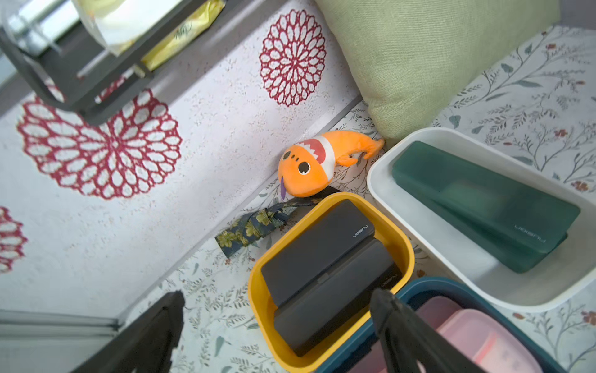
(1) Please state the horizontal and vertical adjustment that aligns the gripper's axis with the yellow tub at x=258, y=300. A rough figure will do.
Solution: It's 4 cm left and 22 cm down.
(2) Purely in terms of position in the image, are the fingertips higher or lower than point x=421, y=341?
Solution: In the image, the fingertips appear higher than point x=421, y=341.
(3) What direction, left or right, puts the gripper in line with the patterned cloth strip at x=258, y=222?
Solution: The patterned cloth strip at x=258, y=222? left.
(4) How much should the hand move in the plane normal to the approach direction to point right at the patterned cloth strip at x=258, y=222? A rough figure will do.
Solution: It's 5 cm left and 17 cm down.
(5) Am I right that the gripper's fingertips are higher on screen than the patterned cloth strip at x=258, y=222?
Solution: No.
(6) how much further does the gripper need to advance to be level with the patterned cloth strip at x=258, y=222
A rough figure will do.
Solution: Something like 29 cm.
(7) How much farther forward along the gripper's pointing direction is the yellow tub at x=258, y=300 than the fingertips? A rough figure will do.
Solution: 16 cm forward.
